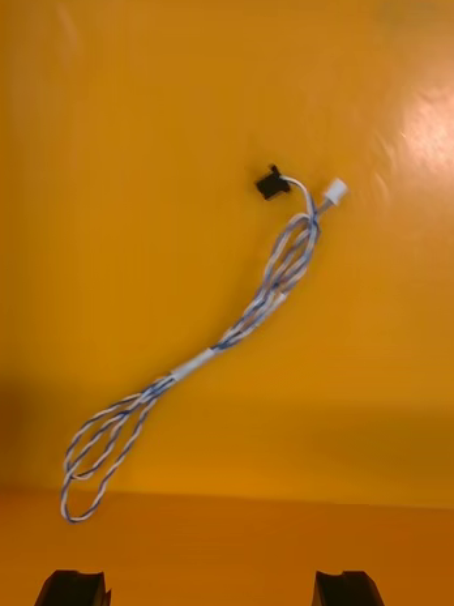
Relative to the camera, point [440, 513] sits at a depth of 240mm.
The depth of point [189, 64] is 192mm.
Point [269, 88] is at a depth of 196mm.
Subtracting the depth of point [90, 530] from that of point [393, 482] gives 33mm.
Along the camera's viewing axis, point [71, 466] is 221mm out.
